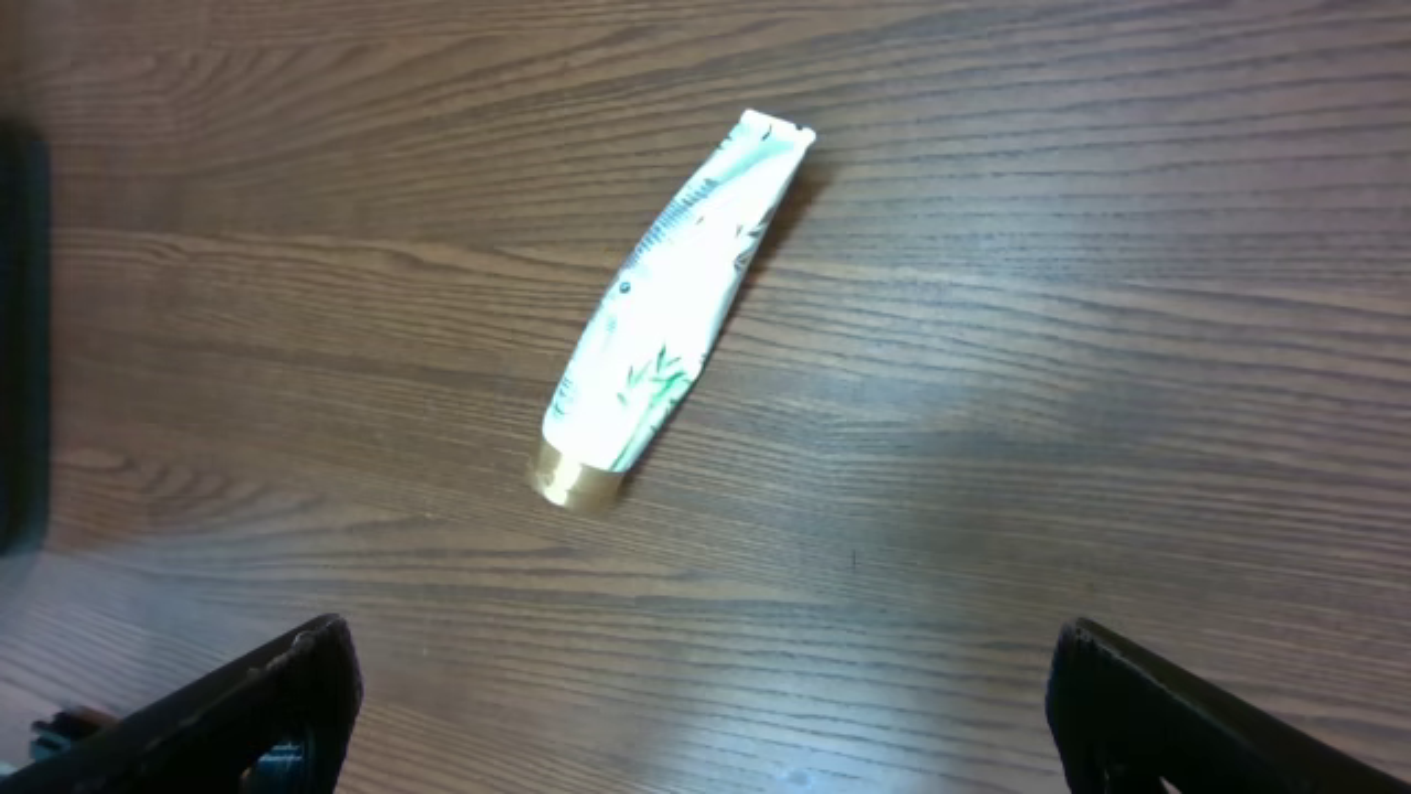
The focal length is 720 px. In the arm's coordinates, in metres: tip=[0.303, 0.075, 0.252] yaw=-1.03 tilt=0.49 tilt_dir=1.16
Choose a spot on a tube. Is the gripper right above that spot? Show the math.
Tube: pixel (653, 327)
Spot straight below the gripper: (865, 449)
Offset right in the picture ~ -0.094 m
Offset up in the picture ~ 0.057 m
Picture right, in the arm's axes = (cos(yaw), sin(yaw)) = (cos(-1.03), sin(-1.03)) = (0.515, -0.857)
Picture up, in the arm's axes = (-sin(yaw), cos(yaw)) = (0.857, 0.515)
Move = offset right * picture right + offset up * picture up = -0.094 * (0.515, -0.857) + 0.057 * (0.857, 0.515) = (0.000, 0.110) m
New position = tip + move = (0.303, 0.075) + (0.000, 0.110) = (0.303, 0.185) m
Distance to move = sqrt(0.000**2 + 0.110**2) = 0.110 m
Lined up (within 0.02 m)? 0.110 >= 0.02, so no
